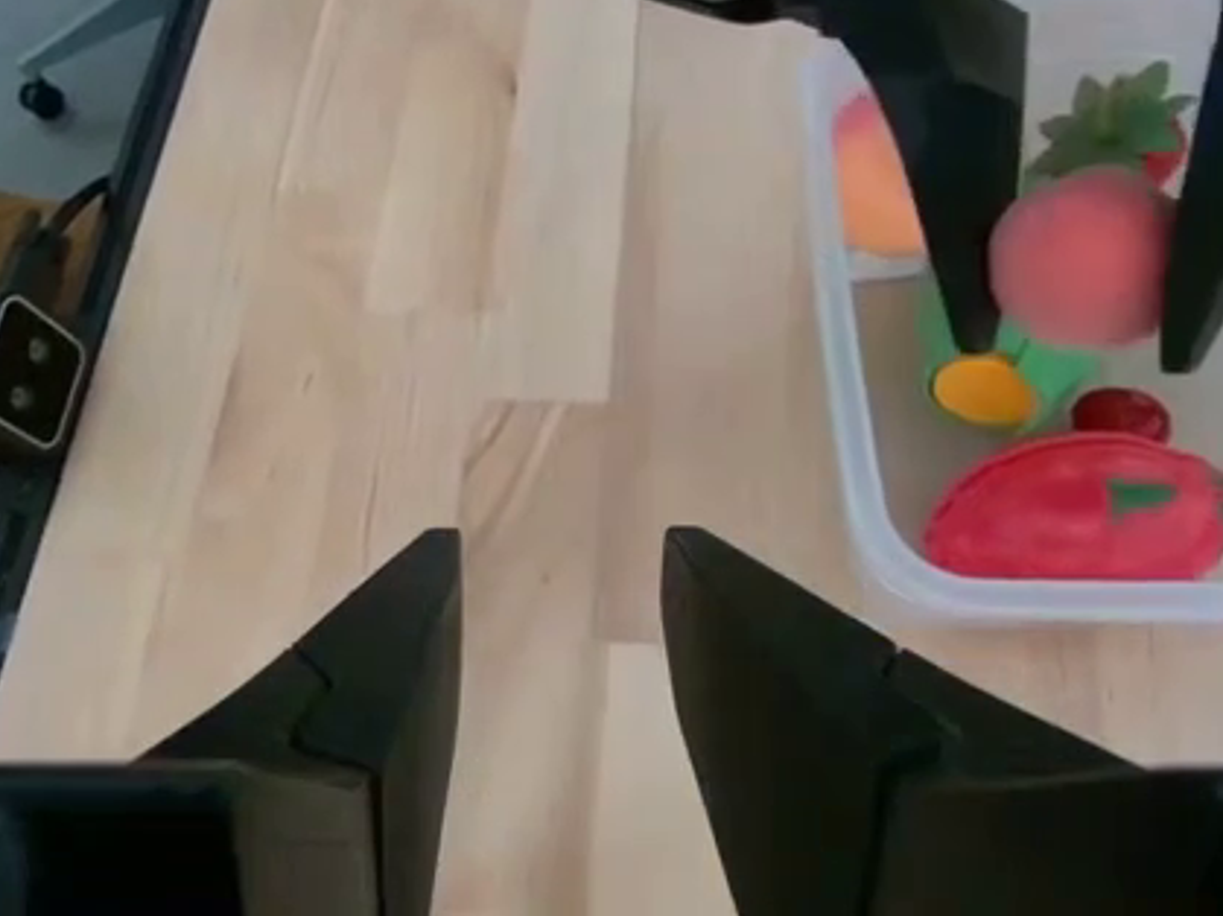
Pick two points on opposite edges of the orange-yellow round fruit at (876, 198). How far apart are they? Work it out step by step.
Real span ≈ 4.5 cm
Edge pixels: (856, 98), (888, 256)
Span in pixels = √((888 − 856)² + (256 − 98)²) = 161 px
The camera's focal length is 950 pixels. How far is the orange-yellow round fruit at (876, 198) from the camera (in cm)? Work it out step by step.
Distance = focal length × real span / span in pixels = 950 × 4.5 / 161 = 26.6 cm
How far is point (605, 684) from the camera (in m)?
0.277
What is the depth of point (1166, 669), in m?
0.254
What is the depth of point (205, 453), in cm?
33.1
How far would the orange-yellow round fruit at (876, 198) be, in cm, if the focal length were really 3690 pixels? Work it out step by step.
Distance = focal length × real span / span in pixels = 3690 × 4.5 / 161 = 103.1 cm
